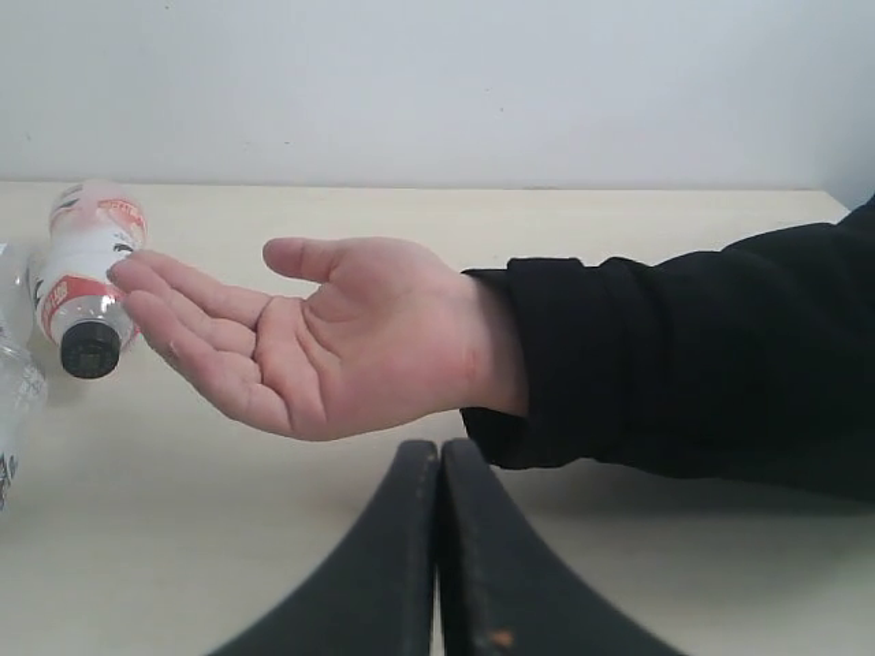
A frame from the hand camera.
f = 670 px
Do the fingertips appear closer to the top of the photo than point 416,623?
Yep

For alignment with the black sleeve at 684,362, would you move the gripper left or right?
right

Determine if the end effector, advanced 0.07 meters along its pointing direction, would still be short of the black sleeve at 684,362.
Yep

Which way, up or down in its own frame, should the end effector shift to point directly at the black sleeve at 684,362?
Down

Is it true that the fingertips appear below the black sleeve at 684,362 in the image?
Yep

